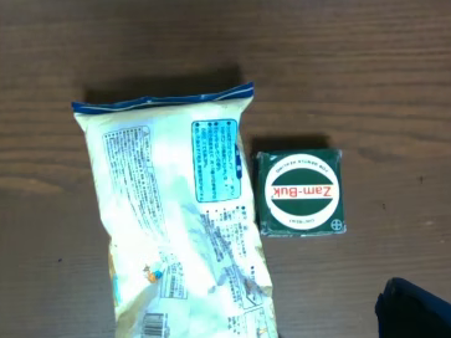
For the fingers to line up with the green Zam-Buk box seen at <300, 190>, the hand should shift 0.088 m to the right.
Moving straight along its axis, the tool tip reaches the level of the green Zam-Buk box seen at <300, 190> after 0.187 m.
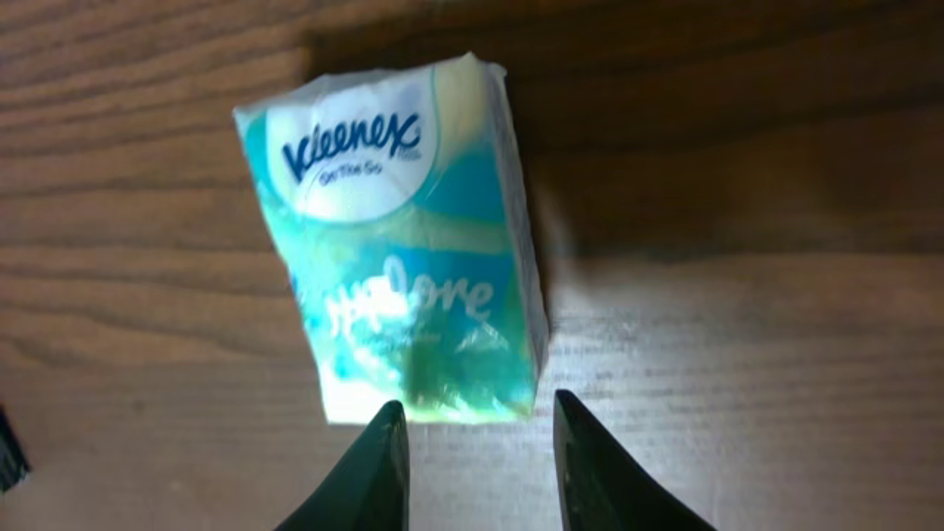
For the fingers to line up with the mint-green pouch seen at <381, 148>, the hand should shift 0.016 m to the left.
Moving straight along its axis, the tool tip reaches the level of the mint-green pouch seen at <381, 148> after 0.016 m.
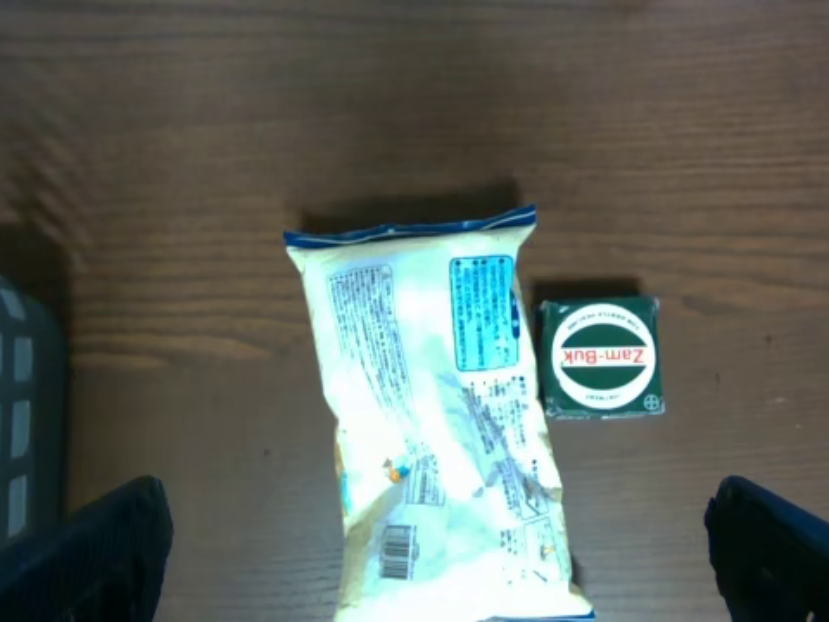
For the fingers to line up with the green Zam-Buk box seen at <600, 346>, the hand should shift 0.088 m to the right.
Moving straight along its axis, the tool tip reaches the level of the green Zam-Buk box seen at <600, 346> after 0.189 m.
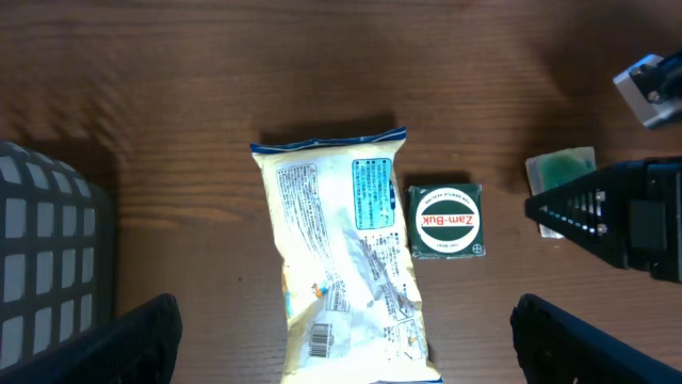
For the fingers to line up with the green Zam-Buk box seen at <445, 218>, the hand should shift 0.088 m to the right.
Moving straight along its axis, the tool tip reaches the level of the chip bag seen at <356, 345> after 0.117 m.
